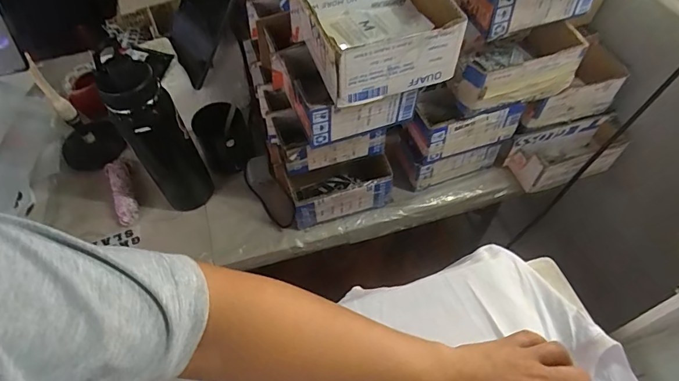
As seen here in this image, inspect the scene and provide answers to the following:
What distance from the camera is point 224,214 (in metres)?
0.706

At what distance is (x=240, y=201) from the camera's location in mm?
712

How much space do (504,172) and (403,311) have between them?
377 mm

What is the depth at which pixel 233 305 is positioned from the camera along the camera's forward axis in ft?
1.002

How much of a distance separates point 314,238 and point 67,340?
46.3cm

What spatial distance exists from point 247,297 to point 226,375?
0.061 meters

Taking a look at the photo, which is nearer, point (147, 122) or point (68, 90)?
point (147, 122)

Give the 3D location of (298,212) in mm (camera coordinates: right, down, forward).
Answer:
(-62, 34, 636)

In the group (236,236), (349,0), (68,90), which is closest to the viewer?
(349,0)

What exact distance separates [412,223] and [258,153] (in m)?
0.295

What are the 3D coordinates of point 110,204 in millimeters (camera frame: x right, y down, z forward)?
(-403, 25, 743)

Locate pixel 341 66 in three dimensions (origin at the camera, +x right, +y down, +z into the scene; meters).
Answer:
(0.002, -0.130, 0.443)

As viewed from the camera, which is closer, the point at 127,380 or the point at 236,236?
the point at 127,380

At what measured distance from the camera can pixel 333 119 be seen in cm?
52.1

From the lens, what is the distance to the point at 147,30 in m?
0.932

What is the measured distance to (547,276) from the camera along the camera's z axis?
50.5cm

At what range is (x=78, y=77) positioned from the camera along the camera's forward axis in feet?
2.863

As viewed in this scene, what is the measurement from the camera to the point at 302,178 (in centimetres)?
71.7

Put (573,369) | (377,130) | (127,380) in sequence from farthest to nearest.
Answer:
(377,130) → (573,369) → (127,380)

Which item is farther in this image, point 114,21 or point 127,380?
point 114,21

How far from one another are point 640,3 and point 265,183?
2.074 feet

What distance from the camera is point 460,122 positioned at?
0.595m

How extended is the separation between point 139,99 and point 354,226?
14.30 inches
